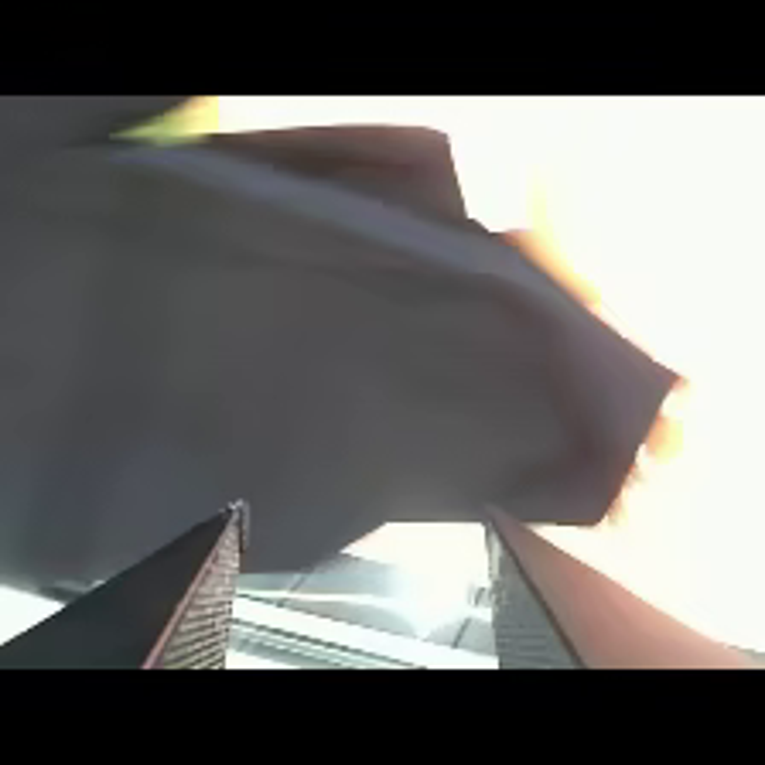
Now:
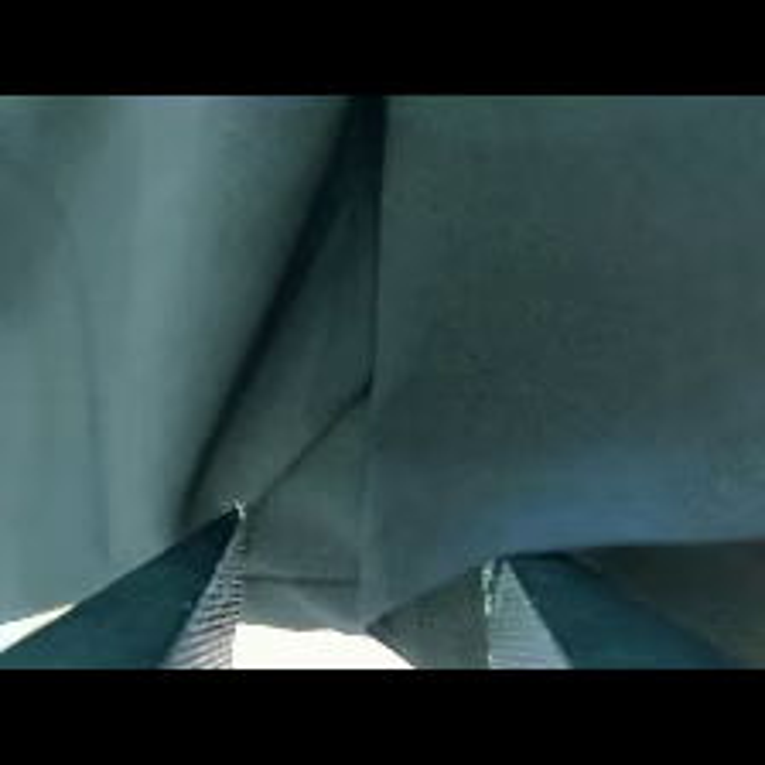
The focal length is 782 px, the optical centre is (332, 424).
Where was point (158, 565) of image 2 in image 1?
on the gripper
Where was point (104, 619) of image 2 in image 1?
on the gripper
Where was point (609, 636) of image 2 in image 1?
on the gripper
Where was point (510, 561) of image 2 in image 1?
on the gripper
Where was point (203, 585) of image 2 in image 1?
on the gripper
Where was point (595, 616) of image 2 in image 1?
on the gripper
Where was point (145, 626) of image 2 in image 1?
on the gripper
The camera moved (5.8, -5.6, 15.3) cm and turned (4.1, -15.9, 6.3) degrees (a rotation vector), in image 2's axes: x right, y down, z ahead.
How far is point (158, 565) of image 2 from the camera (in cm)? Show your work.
In image 1: it moves with the camera, so can't triangulate
Depth by eye ≈ 13.3 cm
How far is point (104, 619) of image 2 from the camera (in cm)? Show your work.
In image 1: it moves with the camera, so can't triangulate
Depth by eye ≈ 11.3 cm
